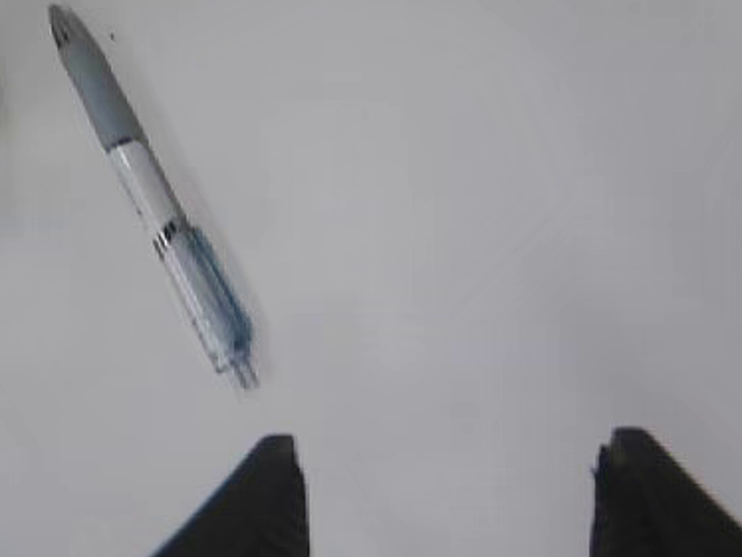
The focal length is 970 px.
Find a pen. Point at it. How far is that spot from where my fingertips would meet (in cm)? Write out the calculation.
Where the fingertips would meet: at (445, 459), depth ~ 12.1 cm
Pen: at (209, 302), depth ~ 32.2 cm
Ahead = object depth - fingertip depth = 32.2 - 12.1 = 20.1 cm
Right of the fingertips ~ -8.0 cm
Down from the fingertips ~ -1.0 cm
Distance = sqrt(ahead**2 + right**2 + down**2) = sqrt(20.1**2 + (-8.0)**2 + (-1.0)**2) = 21.7 cm
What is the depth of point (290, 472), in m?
0.10
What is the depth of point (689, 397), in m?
0.30
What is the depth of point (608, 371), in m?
0.30
